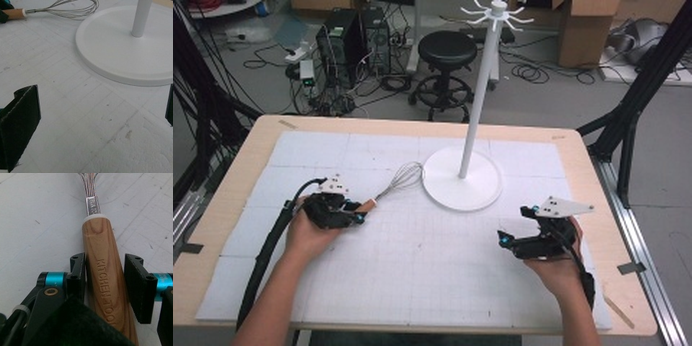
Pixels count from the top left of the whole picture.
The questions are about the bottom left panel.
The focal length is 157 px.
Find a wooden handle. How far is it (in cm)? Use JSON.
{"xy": [101, 245], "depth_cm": 8.8}
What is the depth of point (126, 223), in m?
0.137
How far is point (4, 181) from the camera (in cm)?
15.5
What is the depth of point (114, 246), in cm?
9.1
